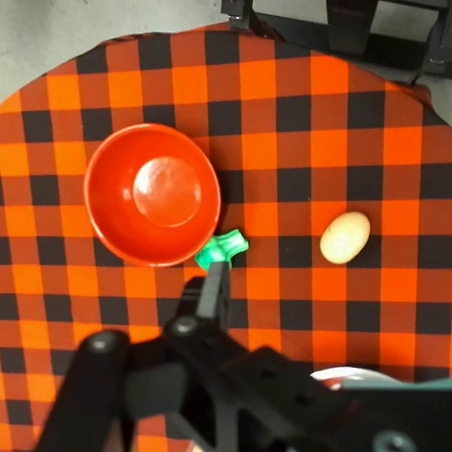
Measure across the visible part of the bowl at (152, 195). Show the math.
True size ≈ 16.1 cm
Opposite edges: (132, 126), (172, 265)
Size in pixels = sqrt((172 - 132)^2 + (265 - 126)^2) = 145 px
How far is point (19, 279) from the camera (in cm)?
63.4
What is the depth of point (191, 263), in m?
0.583
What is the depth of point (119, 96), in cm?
55.4
